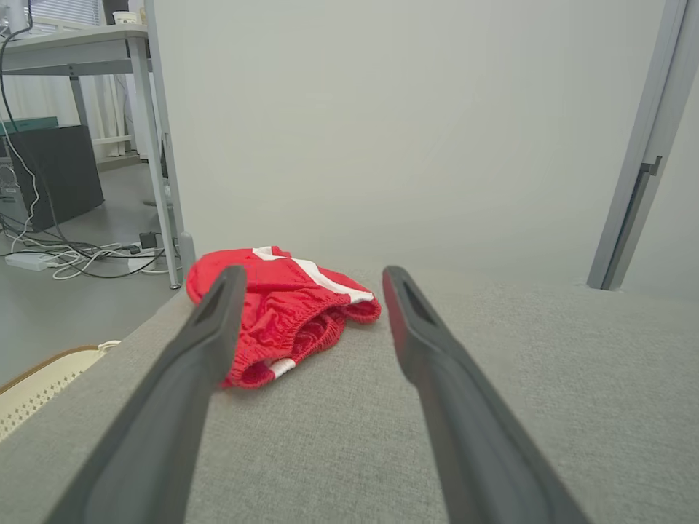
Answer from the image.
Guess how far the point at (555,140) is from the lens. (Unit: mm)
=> Looks like 655 millimetres.
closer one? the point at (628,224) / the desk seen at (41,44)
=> It looks like the point at (628,224) is nearer.
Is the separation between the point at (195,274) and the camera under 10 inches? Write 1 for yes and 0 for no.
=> 0
